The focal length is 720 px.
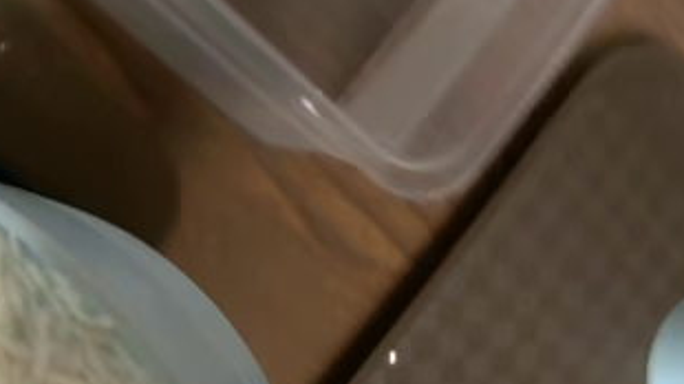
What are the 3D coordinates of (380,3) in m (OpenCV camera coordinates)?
(0.014, -0.072, 0.281)

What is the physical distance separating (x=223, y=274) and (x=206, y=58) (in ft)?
0.255

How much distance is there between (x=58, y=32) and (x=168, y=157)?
5.5cm

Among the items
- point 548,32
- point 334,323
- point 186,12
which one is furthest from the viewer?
point 334,323

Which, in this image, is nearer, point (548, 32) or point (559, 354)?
point (548, 32)

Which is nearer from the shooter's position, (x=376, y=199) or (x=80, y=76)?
(x=80, y=76)

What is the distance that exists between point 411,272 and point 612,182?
0.108 metres

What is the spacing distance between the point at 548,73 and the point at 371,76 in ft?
0.303

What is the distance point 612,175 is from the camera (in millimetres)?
333

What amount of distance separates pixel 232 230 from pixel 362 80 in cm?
7.5

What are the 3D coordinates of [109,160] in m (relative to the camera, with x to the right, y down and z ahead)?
(-0.080, -0.011, 0.242)

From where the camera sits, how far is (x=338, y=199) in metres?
0.278

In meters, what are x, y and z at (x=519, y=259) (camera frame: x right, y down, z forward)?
(0.076, 0.029, 0.314)

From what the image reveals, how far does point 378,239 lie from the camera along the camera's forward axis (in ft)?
0.941

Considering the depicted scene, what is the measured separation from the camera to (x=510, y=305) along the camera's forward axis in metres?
0.313

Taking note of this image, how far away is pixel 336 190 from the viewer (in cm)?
27.8

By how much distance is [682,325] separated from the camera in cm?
33.9

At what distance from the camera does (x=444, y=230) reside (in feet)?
0.983

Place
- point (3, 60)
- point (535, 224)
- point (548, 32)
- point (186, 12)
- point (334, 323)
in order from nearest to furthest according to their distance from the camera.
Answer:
point (186, 12), point (548, 32), point (3, 60), point (334, 323), point (535, 224)

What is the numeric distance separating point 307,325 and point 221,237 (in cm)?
4.9

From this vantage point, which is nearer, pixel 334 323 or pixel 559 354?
pixel 334 323

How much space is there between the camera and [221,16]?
159mm

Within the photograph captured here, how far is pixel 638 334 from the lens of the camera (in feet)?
1.131
